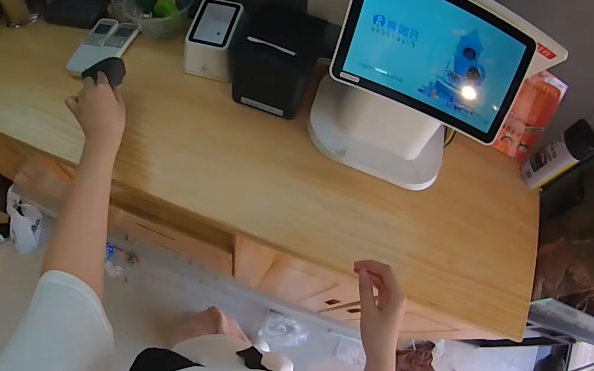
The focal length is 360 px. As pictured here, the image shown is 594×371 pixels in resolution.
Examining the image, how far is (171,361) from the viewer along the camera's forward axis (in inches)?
17.88

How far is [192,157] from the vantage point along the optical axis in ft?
1.930

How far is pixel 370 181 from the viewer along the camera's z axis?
2.006 feet

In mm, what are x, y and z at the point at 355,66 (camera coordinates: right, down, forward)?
(77, -149, 436)

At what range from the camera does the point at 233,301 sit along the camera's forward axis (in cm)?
139.5

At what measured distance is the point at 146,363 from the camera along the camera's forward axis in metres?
0.467

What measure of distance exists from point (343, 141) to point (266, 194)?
15.9 cm

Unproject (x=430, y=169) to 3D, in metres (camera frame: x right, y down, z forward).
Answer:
(0.249, -0.031, 0.636)

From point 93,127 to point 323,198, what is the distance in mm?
372

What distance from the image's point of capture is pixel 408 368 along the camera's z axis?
4.782 ft

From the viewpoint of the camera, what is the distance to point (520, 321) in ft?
1.917

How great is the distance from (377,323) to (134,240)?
101.9 cm

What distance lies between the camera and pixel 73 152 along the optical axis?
0.542m

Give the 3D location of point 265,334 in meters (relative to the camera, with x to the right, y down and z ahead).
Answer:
(-0.113, 0.603, 1.376)

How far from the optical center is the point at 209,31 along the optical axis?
63.1 cm

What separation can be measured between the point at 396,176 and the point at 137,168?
17.68 inches
